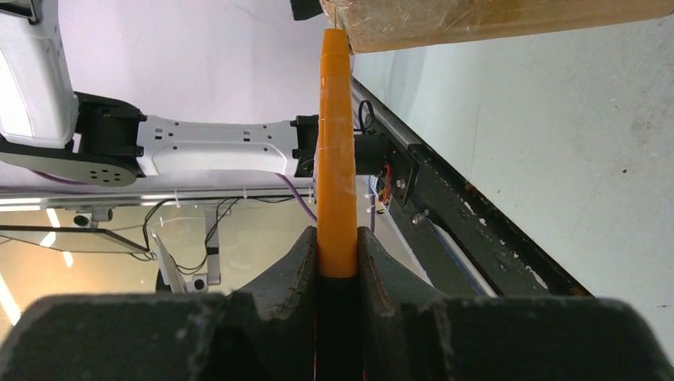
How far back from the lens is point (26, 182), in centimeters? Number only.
72.3
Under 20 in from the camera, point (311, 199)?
No
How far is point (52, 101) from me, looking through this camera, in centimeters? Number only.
31.0
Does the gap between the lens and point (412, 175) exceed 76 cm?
No
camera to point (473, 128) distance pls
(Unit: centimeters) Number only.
33.9
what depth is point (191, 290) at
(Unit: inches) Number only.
32.4
